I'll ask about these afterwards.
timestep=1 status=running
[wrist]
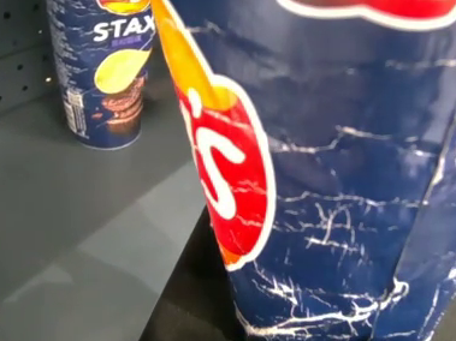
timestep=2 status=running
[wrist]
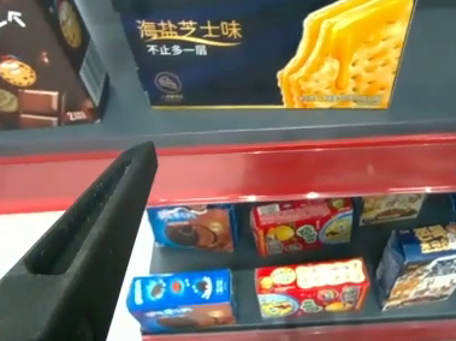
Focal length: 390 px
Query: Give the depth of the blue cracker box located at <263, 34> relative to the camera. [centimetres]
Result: 21.0 centimetres
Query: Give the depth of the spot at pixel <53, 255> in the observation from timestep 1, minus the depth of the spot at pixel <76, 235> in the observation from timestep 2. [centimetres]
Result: 21.8 centimetres
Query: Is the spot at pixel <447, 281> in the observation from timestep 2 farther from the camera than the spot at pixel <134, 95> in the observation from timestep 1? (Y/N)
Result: Y
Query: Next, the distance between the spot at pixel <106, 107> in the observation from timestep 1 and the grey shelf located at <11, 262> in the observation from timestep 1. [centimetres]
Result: 14.2 centimetres
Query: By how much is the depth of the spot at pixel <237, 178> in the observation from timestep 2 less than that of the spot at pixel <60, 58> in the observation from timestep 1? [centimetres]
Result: 8.1 centimetres
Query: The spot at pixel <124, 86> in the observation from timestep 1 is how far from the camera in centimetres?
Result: 35.0 centimetres
